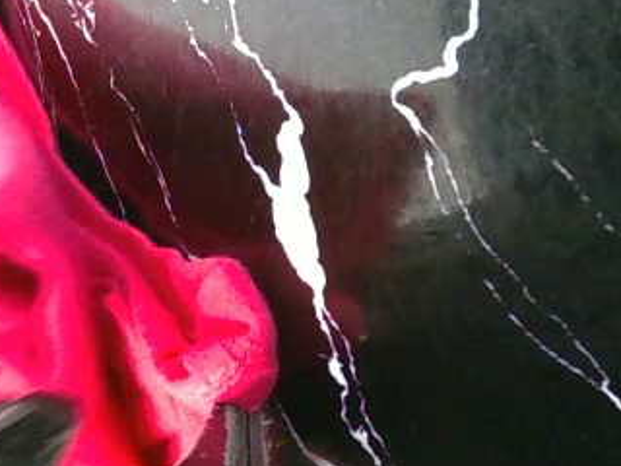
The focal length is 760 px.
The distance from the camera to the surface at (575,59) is 79 millimetres.
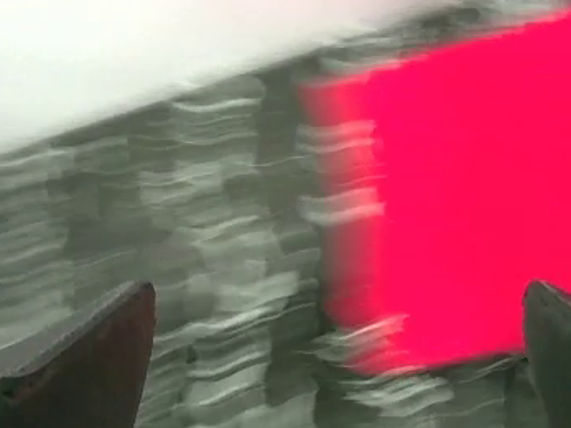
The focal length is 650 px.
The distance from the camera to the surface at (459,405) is 416 millimetres.
